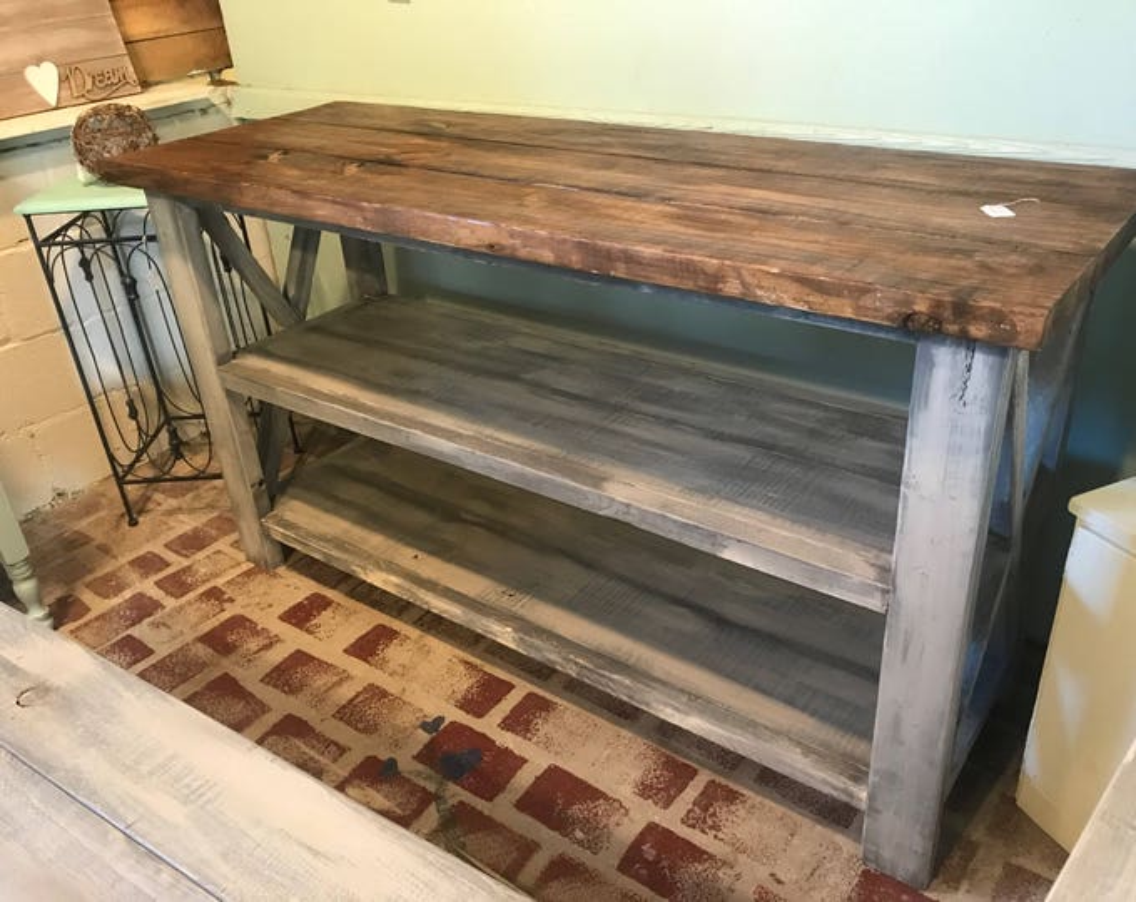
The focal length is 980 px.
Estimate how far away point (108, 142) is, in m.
2.205
